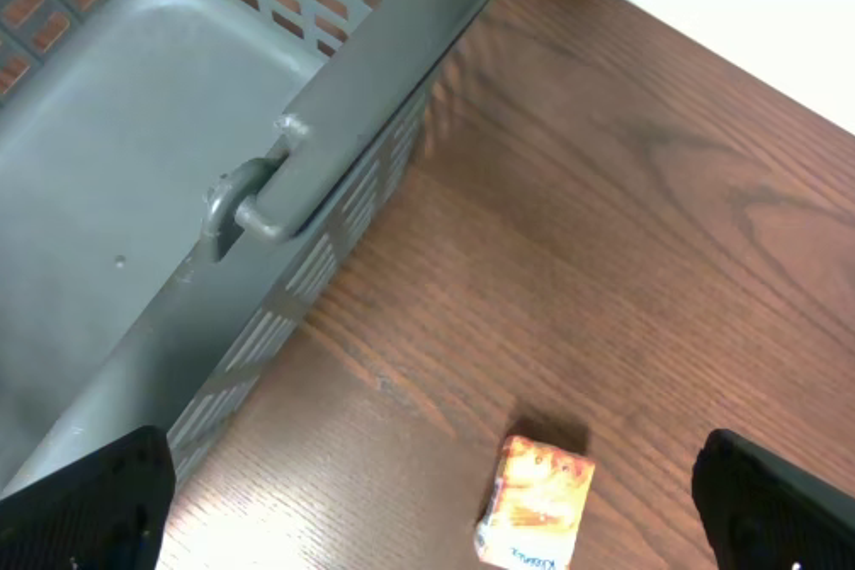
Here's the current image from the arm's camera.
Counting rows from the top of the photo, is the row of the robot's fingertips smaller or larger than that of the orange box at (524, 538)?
smaller
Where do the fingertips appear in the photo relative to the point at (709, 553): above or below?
above
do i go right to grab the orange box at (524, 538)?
yep
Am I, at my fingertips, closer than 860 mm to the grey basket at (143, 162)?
yep
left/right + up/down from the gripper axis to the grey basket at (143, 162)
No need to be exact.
left by 196 mm; down by 30 mm
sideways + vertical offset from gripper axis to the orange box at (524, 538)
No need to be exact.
right by 55 mm; down by 212 mm
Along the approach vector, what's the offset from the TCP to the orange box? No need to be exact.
about 147 mm
